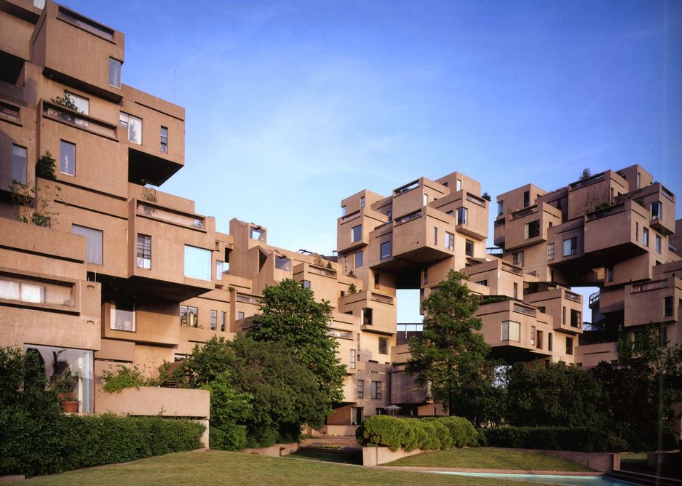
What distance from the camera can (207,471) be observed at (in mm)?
20938

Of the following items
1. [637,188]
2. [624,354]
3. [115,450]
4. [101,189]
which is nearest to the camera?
[115,450]

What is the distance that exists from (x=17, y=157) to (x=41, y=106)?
292cm

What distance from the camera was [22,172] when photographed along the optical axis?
28500mm

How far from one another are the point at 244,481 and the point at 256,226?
41.2 meters

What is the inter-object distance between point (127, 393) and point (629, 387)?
27.0 meters

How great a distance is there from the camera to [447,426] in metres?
33.6

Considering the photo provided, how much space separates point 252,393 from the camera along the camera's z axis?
1272 inches

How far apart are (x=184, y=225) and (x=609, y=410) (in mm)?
25996

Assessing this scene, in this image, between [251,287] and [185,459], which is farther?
[251,287]

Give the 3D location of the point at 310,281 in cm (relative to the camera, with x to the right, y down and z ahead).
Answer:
(-258, 328, 5603)

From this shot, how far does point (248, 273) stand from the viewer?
2227 inches

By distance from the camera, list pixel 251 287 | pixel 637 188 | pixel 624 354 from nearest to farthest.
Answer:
pixel 624 354, pixel 251 287, pixel 637 188

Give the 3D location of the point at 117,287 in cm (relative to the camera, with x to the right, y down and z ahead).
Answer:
(-1116, 220, 3322)

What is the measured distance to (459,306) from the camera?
41094 millimetres

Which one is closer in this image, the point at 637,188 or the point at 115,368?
the point at 115,368

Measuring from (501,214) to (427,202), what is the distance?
37.6ft

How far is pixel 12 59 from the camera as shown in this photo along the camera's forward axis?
3384cm

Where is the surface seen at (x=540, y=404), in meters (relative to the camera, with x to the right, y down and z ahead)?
(11.50, 9.34, 38.34)

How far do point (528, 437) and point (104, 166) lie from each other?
25.6m

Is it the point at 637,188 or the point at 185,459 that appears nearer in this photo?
the point at 185,459

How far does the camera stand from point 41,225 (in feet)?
91.6

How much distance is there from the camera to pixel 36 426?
2023cm
